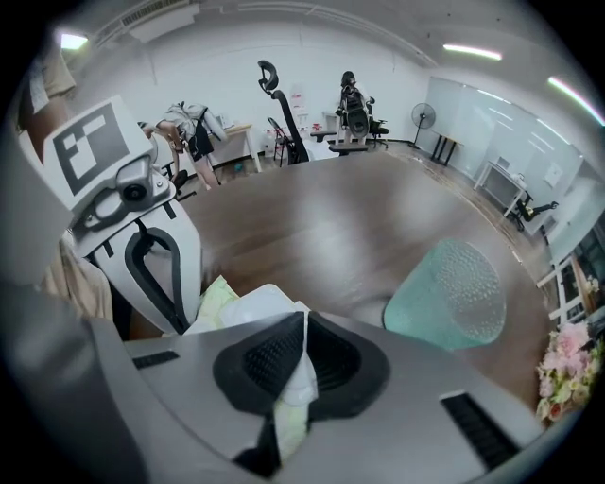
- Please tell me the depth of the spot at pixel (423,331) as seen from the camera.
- 8 centimetres.
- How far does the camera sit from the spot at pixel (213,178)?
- 162 centimetres.
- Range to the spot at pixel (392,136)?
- 322 centimetres.
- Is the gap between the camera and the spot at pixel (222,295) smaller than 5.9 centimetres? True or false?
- False.
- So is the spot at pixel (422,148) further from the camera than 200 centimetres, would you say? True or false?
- True.
